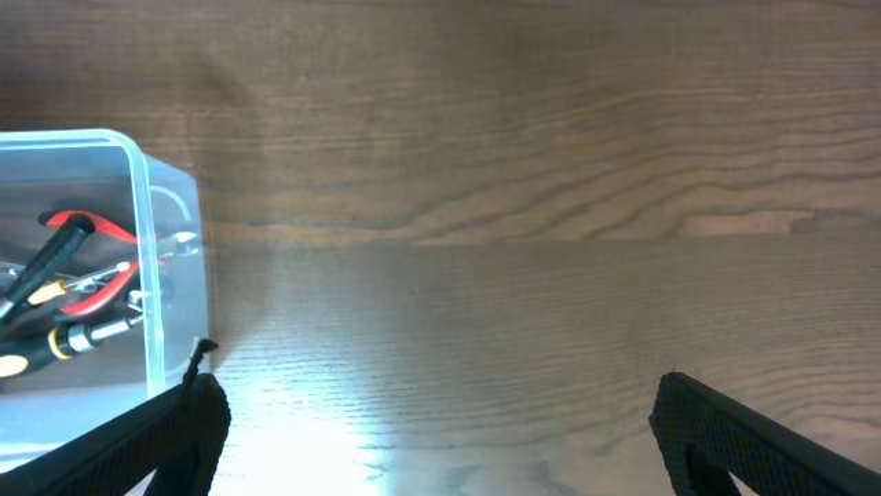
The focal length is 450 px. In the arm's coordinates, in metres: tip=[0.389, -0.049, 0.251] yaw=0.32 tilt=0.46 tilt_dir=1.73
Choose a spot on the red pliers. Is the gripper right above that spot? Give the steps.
Red pliers: at (90, 303)
Going straight down, the gripper lands at: (410, 299)
Offset right in the image ≈ -0.232 m
Offset up in the image ≈ -0.003 m
Image right, in the arm's axes = (cos(yaw), sin(yaw)) = (cos(0.32), sin(0.32)) = (0.949, 0.315)
Image up, in the arm's axes = (-sin(yaw), cos(yaw)) = (-0.315, 0.949)
Move = offset right × image right + offset up × image up = -0.232 × (0.949, 0.315) + (-0.003) × (-0.315, 0.949) = (-0.219, -0.076) m
Goal = tip + move = (0.389, -0.049) + (-0.219, -0.076) = (0.170, -0.125) m
Distance to move = √((-0.219)² + (-0.076)²) = 0.232 m
Lined up (within 0.02 m)? 0.232 ≥ 0.02, so no
